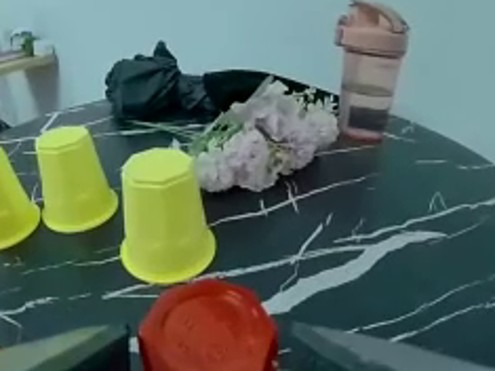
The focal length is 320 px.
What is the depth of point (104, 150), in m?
0.412
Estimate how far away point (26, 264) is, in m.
0.231
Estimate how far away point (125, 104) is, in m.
0.472
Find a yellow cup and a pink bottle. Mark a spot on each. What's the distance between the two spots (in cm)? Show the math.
Yellow cup: at (171, 245), depth ≈ 20.9 cm
Pink bottle: at (371, 30), depth ≈ 35.3 cm
Difference in the image plane ≈ 32.4 cm
Depth difference = 35.3 - 20.9 = 14.4 cm
Distance = √(difference in the image plane² + depth difference²) = √(32.4² + 14.4²) = 35.5 cm
